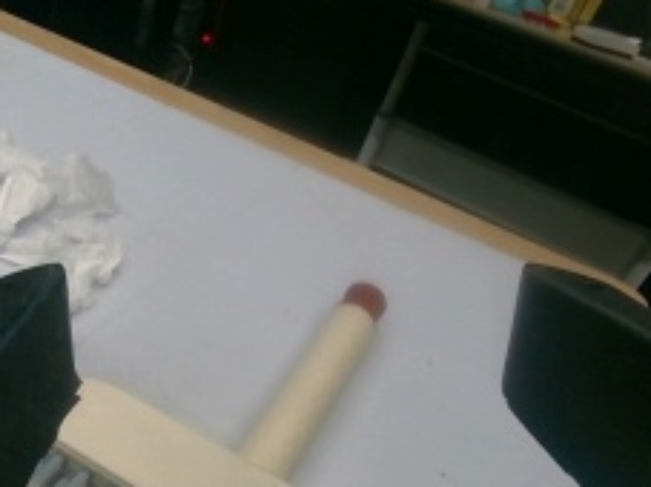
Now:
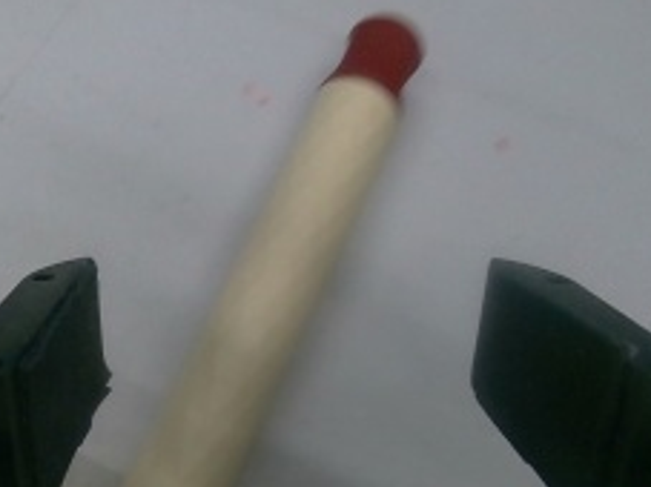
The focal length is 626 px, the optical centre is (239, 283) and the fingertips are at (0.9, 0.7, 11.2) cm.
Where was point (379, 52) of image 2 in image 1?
[365, 297]
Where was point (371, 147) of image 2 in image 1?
[359, 346]
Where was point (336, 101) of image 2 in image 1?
[342, 315]
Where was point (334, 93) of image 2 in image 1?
[342, 310]
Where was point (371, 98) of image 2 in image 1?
[363, 316]
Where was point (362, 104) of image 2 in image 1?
[358, 319]
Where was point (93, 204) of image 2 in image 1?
[198, 346]
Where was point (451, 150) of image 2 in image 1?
[403, 357]
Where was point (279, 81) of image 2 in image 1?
[307, 306]
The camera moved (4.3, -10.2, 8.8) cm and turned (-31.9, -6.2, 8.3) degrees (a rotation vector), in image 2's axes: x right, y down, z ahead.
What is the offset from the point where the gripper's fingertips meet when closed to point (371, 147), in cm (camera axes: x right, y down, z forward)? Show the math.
In image 1: (359, 346)
Lens distortion: small
With the camera's turn undone = (359, 346) rotated by (31.9, 6.2, -8.3) degrees = (432, -55)
Disparity in y = -55 - 147 = -202 px
Pixels from centre = -55 - 283 = -338 px
Depth = (focal length * move down - pixels from centre * move ahead) / disparity = (626 * (-10.2) - (-338) * 8.8) / (-202) = (-6385.2 - (-2974.4)) / (-202) = -3410.8 / (-202) = 16.9 cm
Right of the camera = (x - centre x) * depth / focal length = (371 - 239) * 16.9 / 626 = 3.6 cm
Down from the camera = (y - centre y) * depth / focal length = (147 - 283) * 16.9 / 626 = -3.7 cm
From the fingertips = (right, down, depth) - fingertips = (3.6, -3.7, 16.9) - (0.9, 0.7, 11.2) = (2.7, -4.4, 5.7) cm
Between the fingers? no
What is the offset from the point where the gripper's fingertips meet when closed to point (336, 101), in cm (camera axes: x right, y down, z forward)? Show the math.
In image 1: (342, 315)
Lens distortion: small
With the camera's turn undone = (342, 315) rotated by (31.9, 6.2, -8.3) degrees = (411, -92)
Disparity in y = -92 - 101 = -193 px
Pixels from centre = -92 - 283 = -375 px
Depth = (focal length * move down - pixels from centre * move ahead) / disparity = (626 * (-10.2) - (-375) * 8.8) / (-193) = (-6385.2 - (-3300)) / (-193) = -3085.2 / (-193) = 16.0 cm
Right of the camera = (x - centre x) * depth / focal length = (336 - 239) * 16.0 / 626 = 2.5 cm
Down from the camera = (y - centre y) * depth / focal length = (101 - 283) * 16.0 / 626 = -4.7 cm
From the fingertips = (right, down, depth) - fingertips = (2.5, -4.7, 16.0) - (0.9, 0.7, 11.2) = (1.6, -5.4, 4.8) cm
Between the fingers? no
